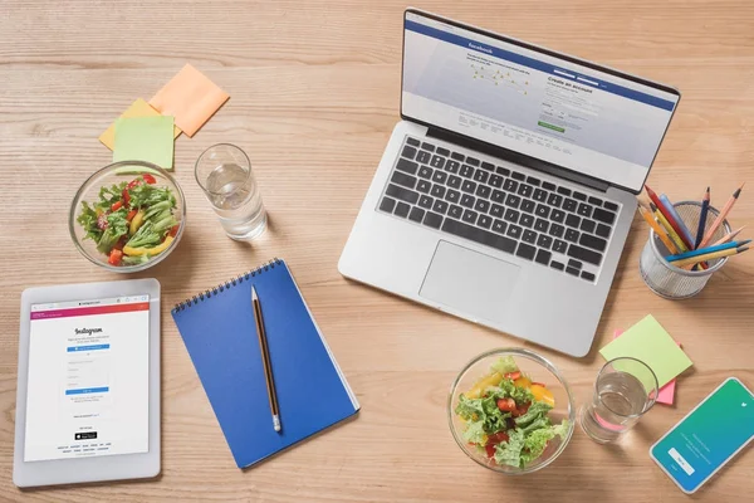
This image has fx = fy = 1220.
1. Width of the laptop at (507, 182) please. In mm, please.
Around 304 millimetres.
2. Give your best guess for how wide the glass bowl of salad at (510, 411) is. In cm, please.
Around 14.2 centimetres.
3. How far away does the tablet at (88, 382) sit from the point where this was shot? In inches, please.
Around 56.7 inches.
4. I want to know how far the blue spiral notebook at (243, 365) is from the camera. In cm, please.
Around 144.1 centimetres.
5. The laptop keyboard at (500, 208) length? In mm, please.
Around 271 millimetres.
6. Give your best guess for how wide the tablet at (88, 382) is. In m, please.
Around 0.168 metres.
